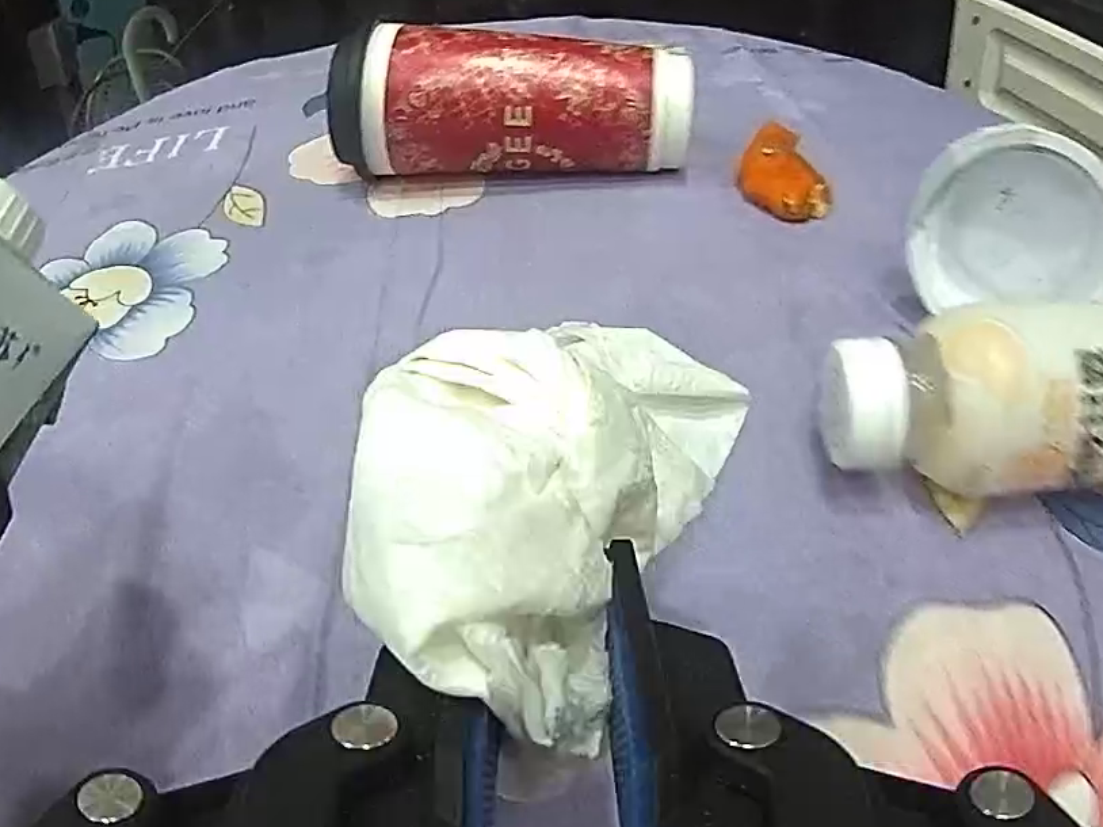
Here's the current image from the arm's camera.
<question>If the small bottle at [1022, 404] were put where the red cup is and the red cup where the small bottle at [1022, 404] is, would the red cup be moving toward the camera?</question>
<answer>yes</answer>
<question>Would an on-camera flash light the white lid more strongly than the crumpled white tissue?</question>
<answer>no</answer>
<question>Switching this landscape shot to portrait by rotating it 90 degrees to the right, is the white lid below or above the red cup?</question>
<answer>below</answer>
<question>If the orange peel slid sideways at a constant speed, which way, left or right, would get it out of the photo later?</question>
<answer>left</answer>
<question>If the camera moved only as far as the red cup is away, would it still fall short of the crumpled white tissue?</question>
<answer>no</answer>
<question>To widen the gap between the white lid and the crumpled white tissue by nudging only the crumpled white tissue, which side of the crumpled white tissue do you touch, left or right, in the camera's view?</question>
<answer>right</answer>
